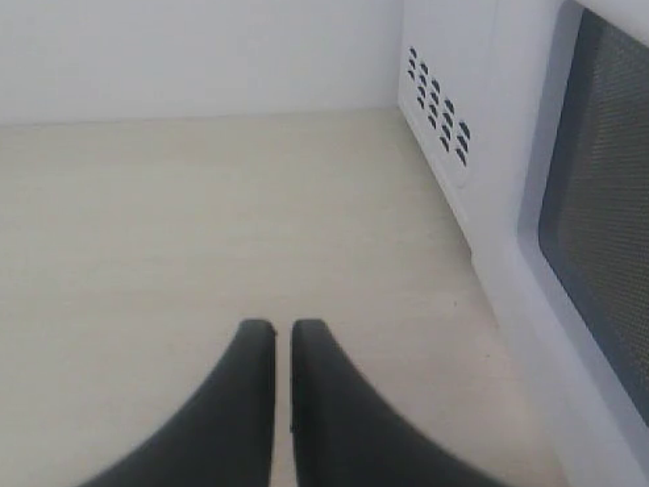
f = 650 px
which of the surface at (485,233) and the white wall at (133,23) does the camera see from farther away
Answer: white wall at (133,23)
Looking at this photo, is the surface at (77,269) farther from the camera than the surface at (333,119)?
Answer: No
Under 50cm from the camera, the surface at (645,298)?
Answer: Yes
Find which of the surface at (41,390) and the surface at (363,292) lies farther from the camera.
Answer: surface at (363,292)
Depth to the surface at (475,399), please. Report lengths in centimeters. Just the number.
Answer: 36.1
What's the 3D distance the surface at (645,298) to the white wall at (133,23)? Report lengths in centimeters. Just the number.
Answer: 51.4
